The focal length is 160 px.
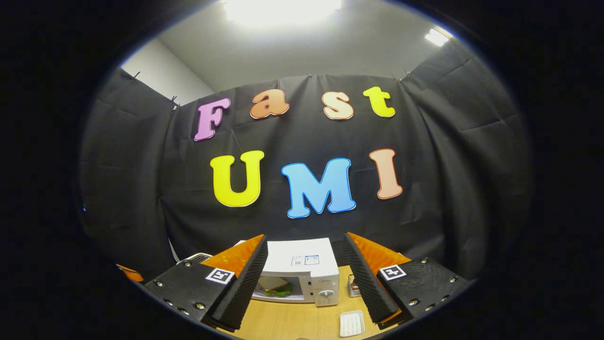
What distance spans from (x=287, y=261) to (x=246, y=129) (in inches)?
29.18

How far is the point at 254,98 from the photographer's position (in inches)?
31.18

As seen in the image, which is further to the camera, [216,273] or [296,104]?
[296,104]

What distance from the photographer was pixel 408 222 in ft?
2.22

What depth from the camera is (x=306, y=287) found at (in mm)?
343

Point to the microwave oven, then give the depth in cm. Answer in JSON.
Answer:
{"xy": [302, 274], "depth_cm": 34.5}

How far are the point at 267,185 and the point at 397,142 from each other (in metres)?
0.80

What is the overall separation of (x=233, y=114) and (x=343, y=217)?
2.960 ft

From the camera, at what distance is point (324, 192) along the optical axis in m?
0.73

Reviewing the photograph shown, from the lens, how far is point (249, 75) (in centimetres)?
172.2

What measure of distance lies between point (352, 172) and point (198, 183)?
860 millimetres

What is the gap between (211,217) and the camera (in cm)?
70.7

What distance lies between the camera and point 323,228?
0.71 m

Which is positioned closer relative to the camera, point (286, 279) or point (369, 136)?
point (286, 279)

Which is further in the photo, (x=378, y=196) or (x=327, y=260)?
(x=378, y=196)

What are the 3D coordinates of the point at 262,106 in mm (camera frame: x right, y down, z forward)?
(-232, -437, 781)

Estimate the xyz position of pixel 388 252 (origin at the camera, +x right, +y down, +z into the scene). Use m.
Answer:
(0.071, 0.074, 0.094)

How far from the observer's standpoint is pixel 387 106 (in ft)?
2.62
